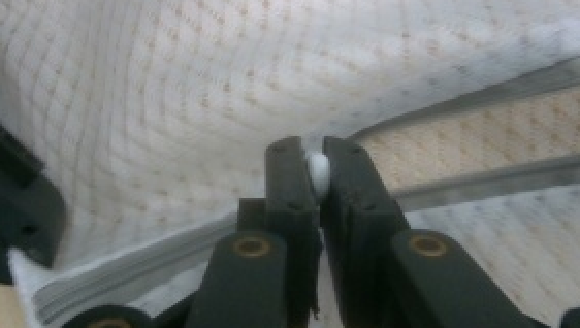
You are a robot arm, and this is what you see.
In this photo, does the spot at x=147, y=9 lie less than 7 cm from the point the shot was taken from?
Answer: no
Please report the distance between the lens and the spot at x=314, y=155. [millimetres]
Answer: approx. 93 mm
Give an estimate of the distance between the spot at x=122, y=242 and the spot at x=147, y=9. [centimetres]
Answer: approx. 7.6 cm
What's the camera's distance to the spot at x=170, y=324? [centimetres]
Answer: approx. 6.2 cm
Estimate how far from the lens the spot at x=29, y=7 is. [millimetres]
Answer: approx. 145 mm
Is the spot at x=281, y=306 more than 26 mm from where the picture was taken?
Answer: yes
